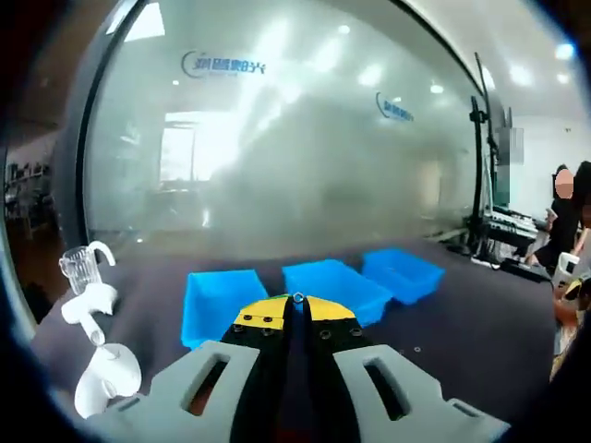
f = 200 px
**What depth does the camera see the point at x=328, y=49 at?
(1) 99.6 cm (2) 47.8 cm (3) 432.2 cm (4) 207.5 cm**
2

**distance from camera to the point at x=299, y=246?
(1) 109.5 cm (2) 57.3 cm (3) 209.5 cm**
2

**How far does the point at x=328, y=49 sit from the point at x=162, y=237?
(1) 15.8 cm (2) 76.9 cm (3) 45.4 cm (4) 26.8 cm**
2

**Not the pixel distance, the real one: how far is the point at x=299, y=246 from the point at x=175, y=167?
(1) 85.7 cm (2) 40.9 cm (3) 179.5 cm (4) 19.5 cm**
2

